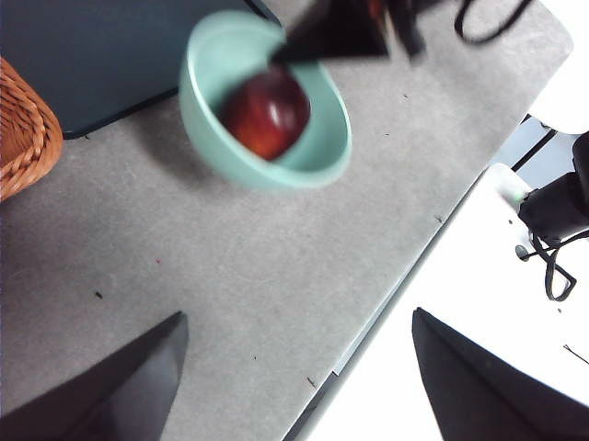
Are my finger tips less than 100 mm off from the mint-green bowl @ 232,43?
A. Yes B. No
B
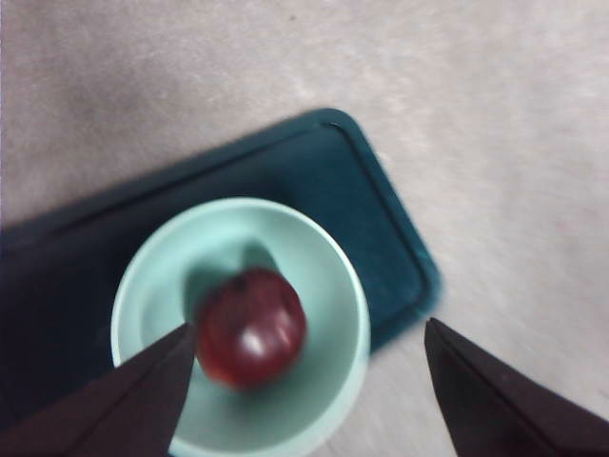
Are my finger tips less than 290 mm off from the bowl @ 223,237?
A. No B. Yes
B
